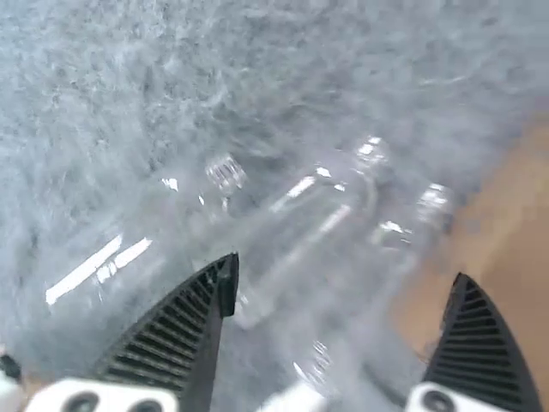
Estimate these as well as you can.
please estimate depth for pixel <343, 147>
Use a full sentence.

The camera is separated from pixel <343, 147> by 22 cm.

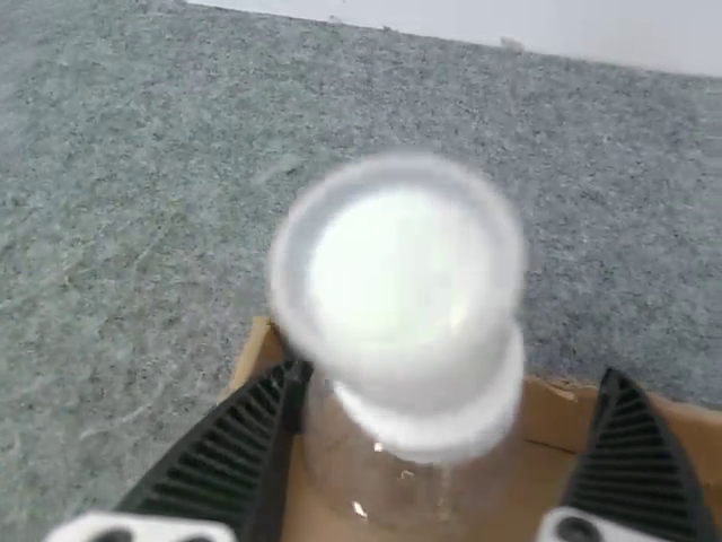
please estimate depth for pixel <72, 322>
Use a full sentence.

The camera is separated from pixel <72, 322> by 20 cm.

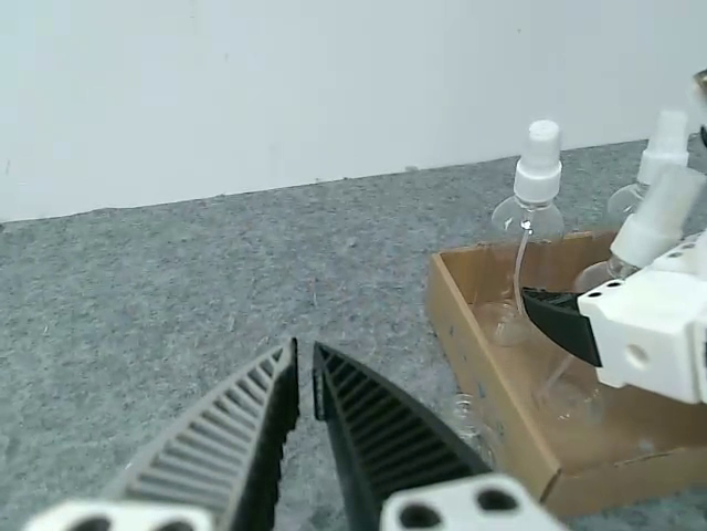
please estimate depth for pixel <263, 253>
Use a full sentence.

The camera is separated from pixel <263, 253> by 43 cm.

